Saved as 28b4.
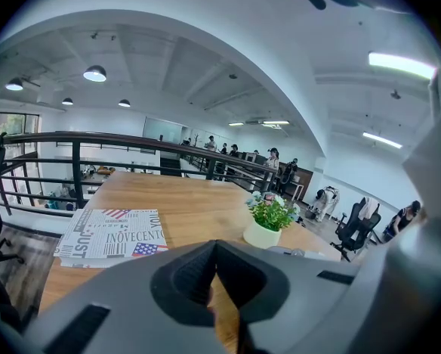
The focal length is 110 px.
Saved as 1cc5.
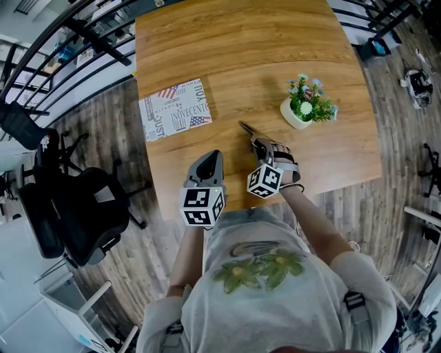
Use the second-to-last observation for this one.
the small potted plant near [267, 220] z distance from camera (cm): 33
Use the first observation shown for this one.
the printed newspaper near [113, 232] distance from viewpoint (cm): 18
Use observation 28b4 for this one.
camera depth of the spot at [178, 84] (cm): 371
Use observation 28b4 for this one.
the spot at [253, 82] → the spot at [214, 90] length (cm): 161
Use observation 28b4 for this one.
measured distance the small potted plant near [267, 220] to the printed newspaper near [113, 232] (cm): 42
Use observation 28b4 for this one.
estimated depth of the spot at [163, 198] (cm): 47
